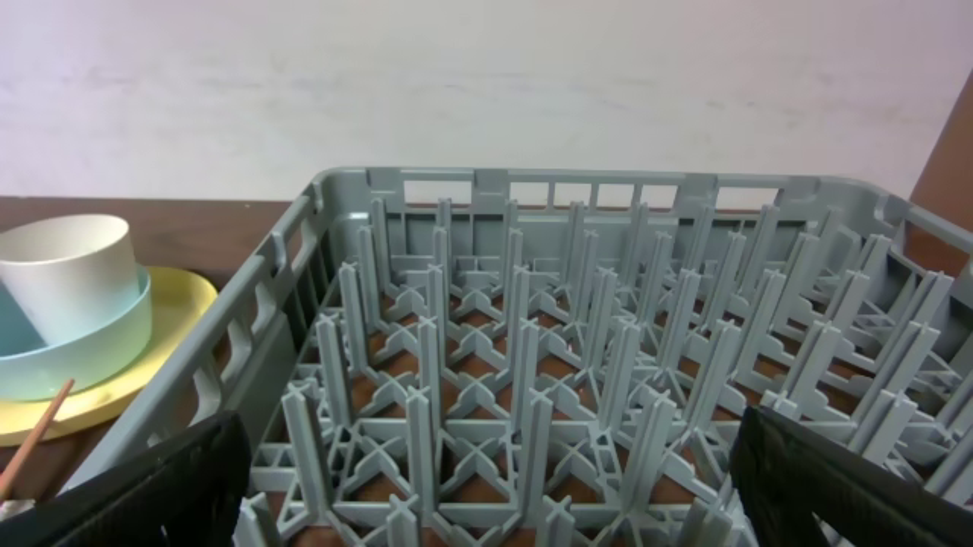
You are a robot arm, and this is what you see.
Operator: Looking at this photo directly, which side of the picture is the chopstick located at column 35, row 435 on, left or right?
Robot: Left.
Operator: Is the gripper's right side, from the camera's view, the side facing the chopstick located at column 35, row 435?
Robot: No.
